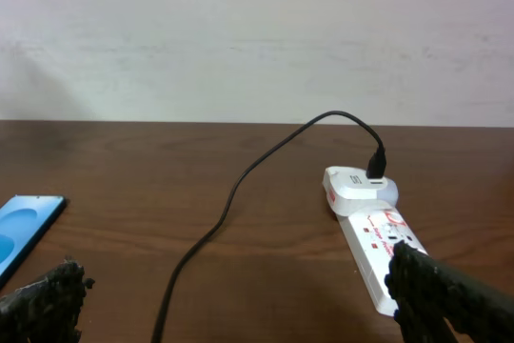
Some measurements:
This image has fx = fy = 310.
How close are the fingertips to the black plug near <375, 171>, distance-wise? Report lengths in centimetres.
Measured from the fingertips, the black plug near <375, 171> is 28.9 centimetres away.
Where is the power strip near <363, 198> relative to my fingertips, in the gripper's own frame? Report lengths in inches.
Using the gripper's own axes, the move from the fingertips to the power strip near <363, 198> is 5.7 inches right, 3.5 inches down and 8.2 inches forward.
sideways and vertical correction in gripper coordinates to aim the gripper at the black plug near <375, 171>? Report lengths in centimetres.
The sideways and vertical offset from the gripper's axis to the black plug near <375, 171> is 16.2 centimetres right and 6.7 centimetres down.
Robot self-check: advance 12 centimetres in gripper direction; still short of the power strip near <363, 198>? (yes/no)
yes
